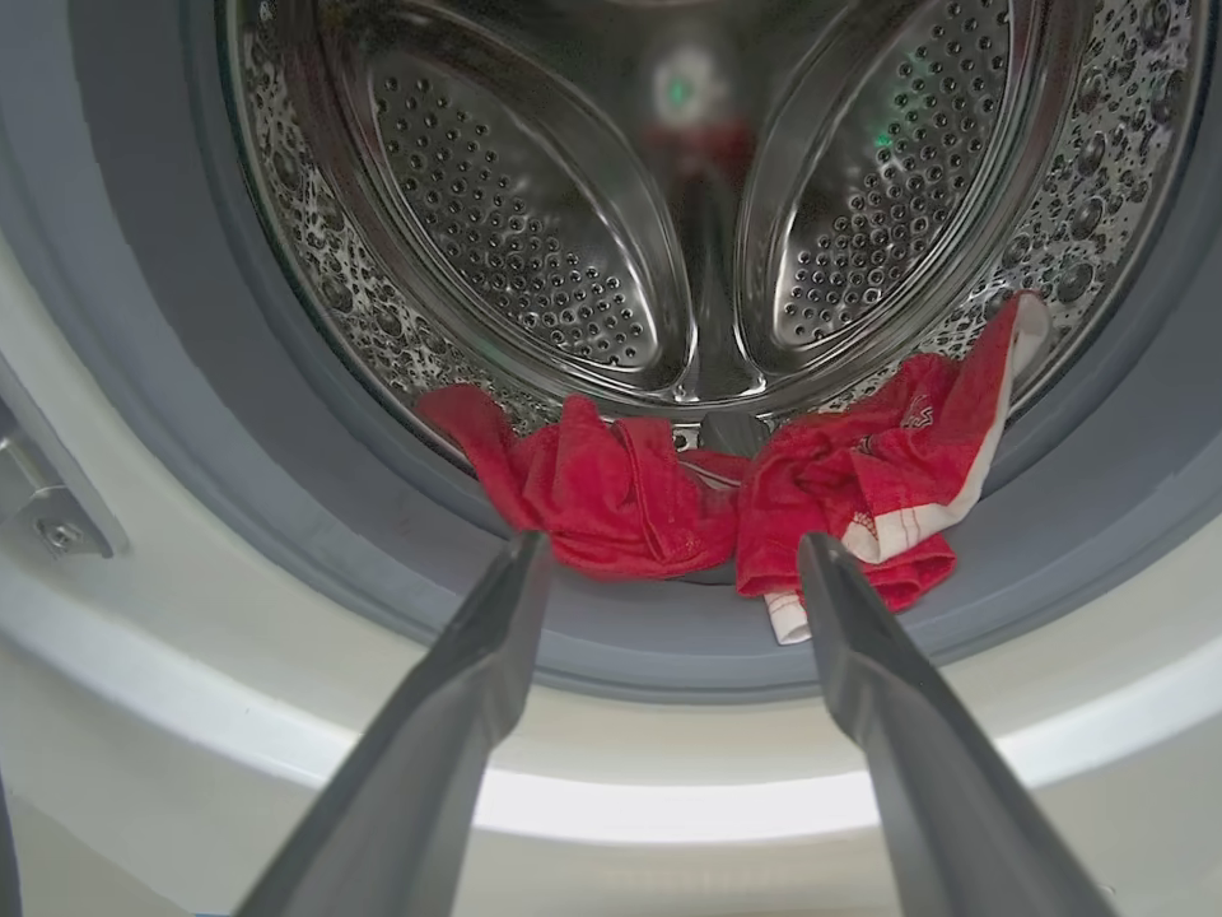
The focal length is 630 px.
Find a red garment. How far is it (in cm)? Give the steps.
Location: (586, 482)
Endpoints: (465, 452), (736, 527)
Apparent span = √((736 - 465)² + (527 - 452)²) = 281 px
Real span ≈ 11.8 cm
Depth = focal length · real span / apparent span = 630 · 11.8 / 281 = 26.5 cm
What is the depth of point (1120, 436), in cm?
19.8
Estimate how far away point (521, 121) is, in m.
0.411
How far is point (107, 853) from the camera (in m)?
0.272
